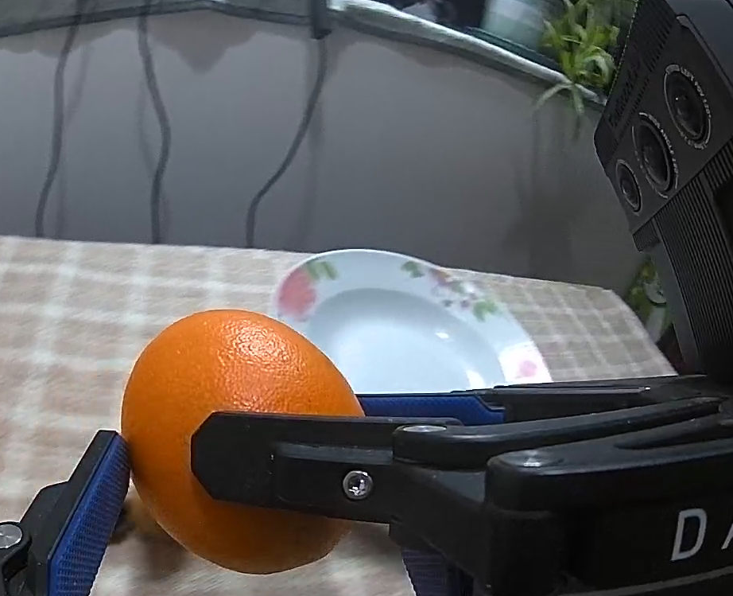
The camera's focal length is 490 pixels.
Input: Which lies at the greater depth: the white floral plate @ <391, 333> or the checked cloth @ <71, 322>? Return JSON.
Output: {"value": "white floral plate"}
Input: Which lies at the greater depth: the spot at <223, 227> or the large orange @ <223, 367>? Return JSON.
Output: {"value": "spot at <223, 227>"}
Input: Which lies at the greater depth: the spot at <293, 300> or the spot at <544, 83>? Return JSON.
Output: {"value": "spot at <544, 83>"}
